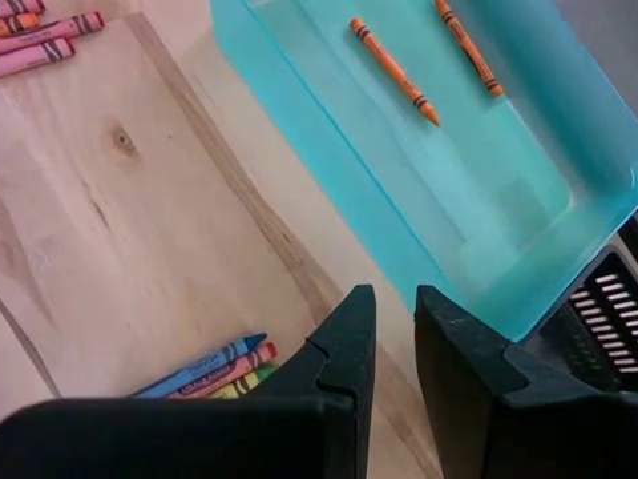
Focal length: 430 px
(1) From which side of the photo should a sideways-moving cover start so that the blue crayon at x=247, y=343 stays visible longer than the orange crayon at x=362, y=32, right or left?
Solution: Right.
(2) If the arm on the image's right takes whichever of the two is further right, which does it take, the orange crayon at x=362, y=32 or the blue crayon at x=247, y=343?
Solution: The orange crayon.
